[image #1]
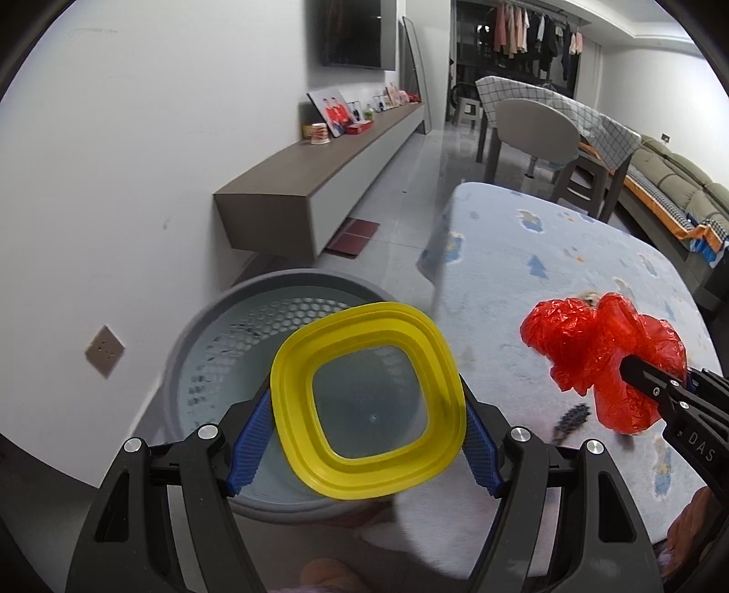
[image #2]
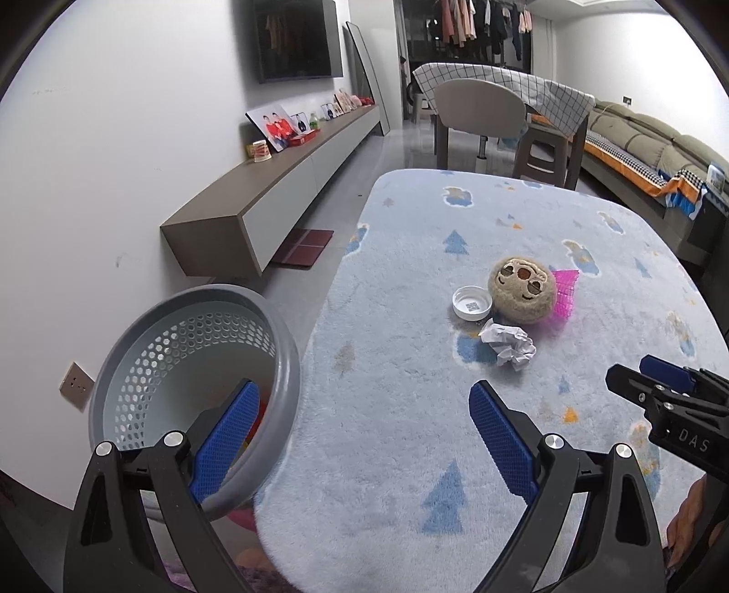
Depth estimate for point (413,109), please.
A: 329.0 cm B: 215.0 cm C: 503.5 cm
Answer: A
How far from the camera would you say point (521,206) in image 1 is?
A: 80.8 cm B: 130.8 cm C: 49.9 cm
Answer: C
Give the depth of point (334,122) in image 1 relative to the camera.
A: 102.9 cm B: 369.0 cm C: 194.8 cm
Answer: A
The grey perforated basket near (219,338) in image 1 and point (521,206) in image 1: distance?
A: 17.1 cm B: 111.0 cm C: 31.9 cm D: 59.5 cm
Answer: D
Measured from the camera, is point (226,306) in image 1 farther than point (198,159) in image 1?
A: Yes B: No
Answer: B
